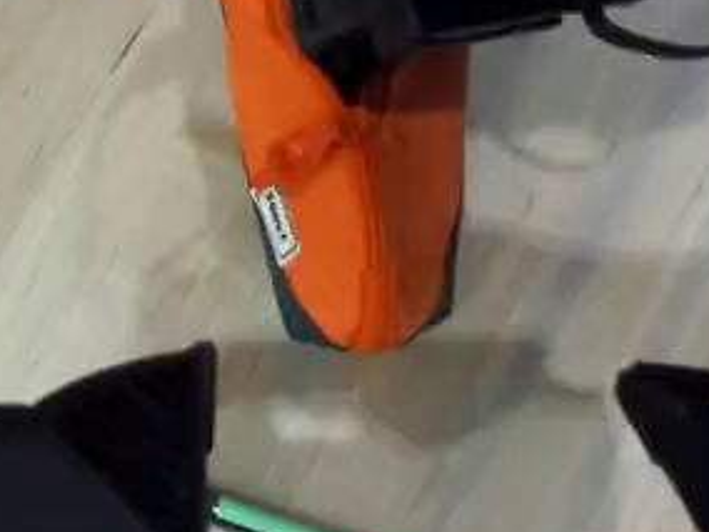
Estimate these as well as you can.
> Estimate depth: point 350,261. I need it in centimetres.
It's about 36.2 centimetres away.
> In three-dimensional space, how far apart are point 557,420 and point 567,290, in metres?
They're about 0.060 metres apart.
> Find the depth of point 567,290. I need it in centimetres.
I'd say 44.2 centimetres.
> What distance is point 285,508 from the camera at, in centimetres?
That's 41.6 centimetres.
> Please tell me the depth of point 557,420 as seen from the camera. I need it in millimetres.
Approximately 430 millimetres.
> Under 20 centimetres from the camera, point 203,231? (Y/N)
N
